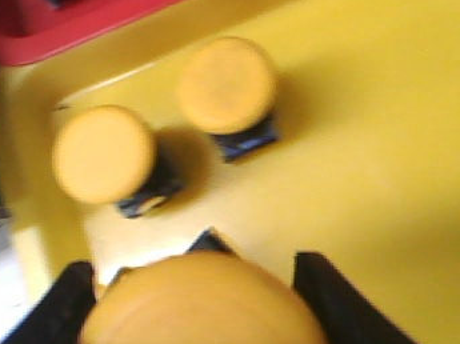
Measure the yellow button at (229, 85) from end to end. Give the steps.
Real size ~ 3.9 cm
Endpoints: (192, 123), (263, 51)
Size in pixels = sqrt((263 - 192)**2 + (123 - 51)**2) = 101 px
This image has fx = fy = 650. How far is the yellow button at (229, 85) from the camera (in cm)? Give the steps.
Distance from the camera = focal length * real size / size in pixels = 650 * 3.9 / 101 = 25.1 cm
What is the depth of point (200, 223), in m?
0.315
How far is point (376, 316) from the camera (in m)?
0.090
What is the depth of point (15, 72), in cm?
31.5
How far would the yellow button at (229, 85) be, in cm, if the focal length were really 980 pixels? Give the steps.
Distance from the camera = focal length * real size / size in pixels = 980 * 3.9 / 101 = 37.8 cm
